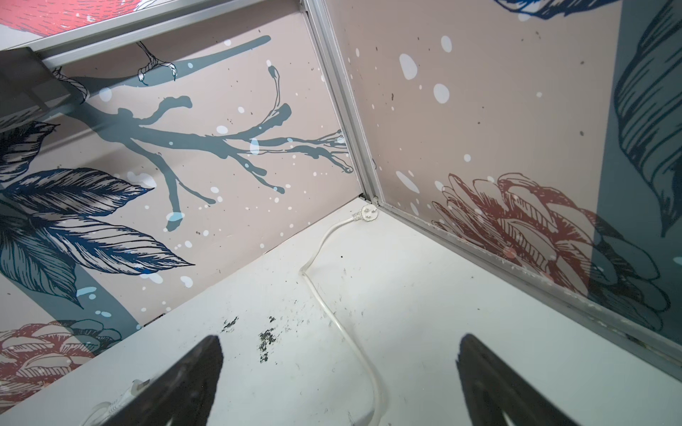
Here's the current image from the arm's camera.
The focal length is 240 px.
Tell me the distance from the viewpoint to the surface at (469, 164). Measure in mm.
315 mm
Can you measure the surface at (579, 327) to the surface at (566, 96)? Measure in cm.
19.2 cm
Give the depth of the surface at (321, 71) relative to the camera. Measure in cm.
50.3 cm
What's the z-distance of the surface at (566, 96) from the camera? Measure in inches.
7.6 in
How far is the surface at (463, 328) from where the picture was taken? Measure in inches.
10.0 in
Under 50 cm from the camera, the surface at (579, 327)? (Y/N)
Y
